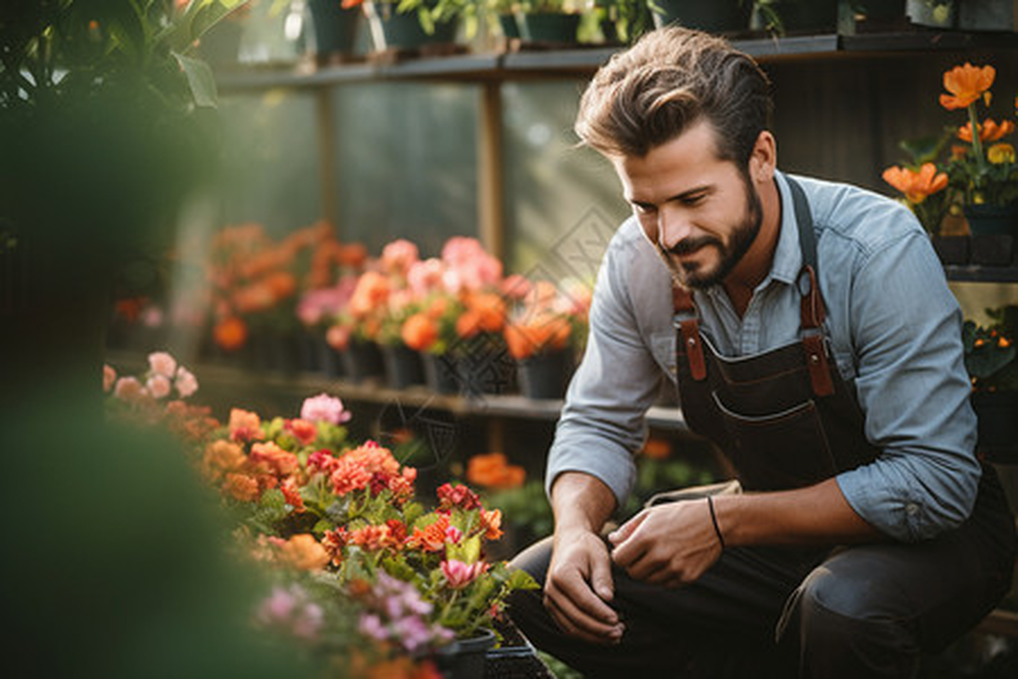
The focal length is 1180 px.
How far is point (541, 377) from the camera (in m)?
3.246
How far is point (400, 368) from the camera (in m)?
3.627
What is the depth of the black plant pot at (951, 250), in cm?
225.0
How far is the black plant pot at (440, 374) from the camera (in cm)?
347.3
